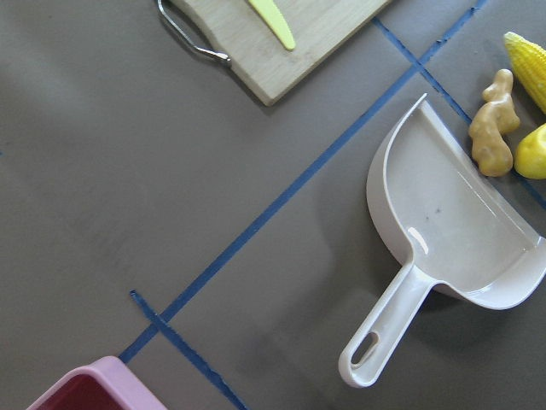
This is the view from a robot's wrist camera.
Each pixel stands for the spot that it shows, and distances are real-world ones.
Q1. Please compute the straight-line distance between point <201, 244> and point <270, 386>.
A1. 14.6 centimeters

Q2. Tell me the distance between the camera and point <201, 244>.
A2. 37.5 centimeters

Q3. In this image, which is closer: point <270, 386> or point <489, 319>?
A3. point <270, 386>

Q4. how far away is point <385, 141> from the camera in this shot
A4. 41.3 centimeters

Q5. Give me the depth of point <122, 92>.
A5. 38.2 centimeters

